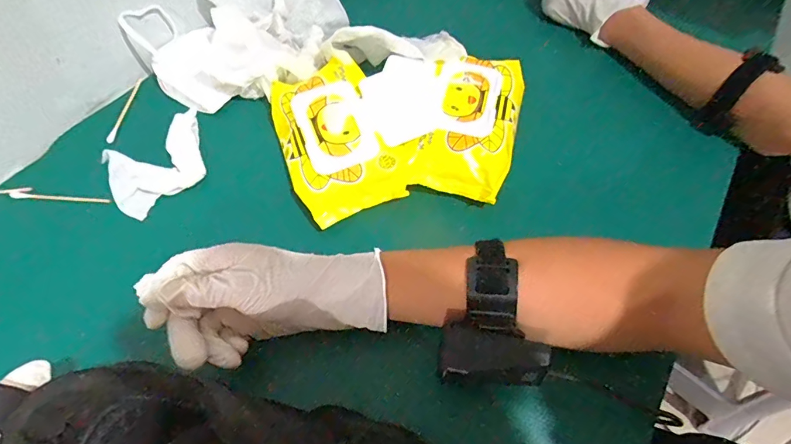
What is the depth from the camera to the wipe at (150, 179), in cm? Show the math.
Opposite edges: (109, 189), (199, 144)
Physical span parallel to the image plane ≈ 9.6 cm
Span in pixels = √((199 − 109)² + (189 − 144)²) = 101 px
Focal length ≈ 440 px
Depth = focal length × physical span / span in pixels = 440 × 9.6 / 101 = 41.8 cm
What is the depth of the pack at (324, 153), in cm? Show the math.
Opposite edges: (277, 80), (331, 226)
Physical span parallel to the image plane ≈ 15.1 cm
Span in pixels = √((331 − 277)² + (226 − 80)²) = 156 px
Depth = focal length × physical span / span in pixels = 440 × 15.1 / 156 = 42.6 cm
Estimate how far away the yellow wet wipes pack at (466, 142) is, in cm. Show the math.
Opposite edges: (492, 60), (466, 197)
Physical span parallel to the image plane ≈ 13.9 cm
Span in pixels = √((492 − 466)² + (197 − 60)²) = 139 px
Depth = focal length × physical span / span in pixels = 440 × 13.9 / 139 = 44.0 cm
